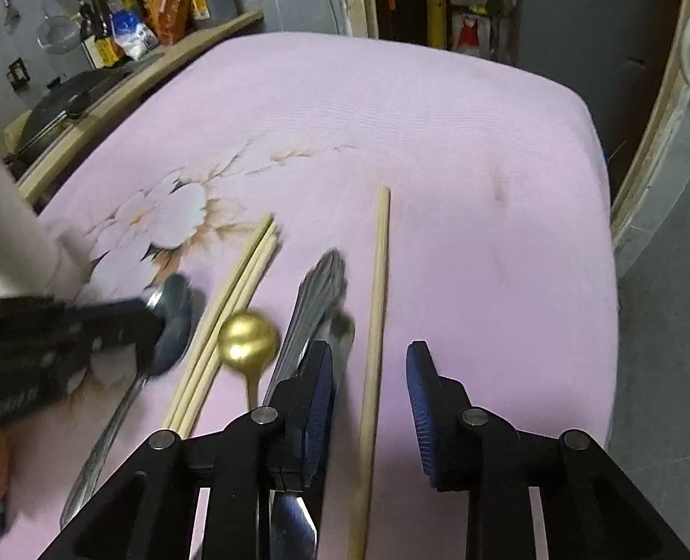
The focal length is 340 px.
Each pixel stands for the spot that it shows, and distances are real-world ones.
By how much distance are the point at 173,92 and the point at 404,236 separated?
346 mm

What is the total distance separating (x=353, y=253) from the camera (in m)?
0.165

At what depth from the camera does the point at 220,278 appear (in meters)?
0.173

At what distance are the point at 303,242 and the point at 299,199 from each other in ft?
0.108

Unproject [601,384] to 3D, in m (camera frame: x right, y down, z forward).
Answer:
(0.106, 0.046, 0.109)

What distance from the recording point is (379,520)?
0.321ft

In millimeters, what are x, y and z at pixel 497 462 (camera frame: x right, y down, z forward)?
(32, 40, 61)

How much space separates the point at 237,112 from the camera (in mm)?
260

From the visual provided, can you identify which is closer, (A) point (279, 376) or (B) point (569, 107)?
(A) point (279, 376)

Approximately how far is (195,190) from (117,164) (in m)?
0.142

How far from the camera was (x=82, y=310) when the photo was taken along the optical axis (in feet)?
0.440

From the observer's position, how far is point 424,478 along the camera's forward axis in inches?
4.10

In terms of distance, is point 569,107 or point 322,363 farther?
point 569,107

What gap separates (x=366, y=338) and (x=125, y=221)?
0.196 m

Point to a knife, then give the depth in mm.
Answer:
(292,530), 90 mm

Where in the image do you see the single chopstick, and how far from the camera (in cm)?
[379, 281], 15.2 cm

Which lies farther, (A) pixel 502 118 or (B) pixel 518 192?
(A) pixel 502 118

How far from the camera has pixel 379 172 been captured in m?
0.193

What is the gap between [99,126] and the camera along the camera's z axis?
1.265ft
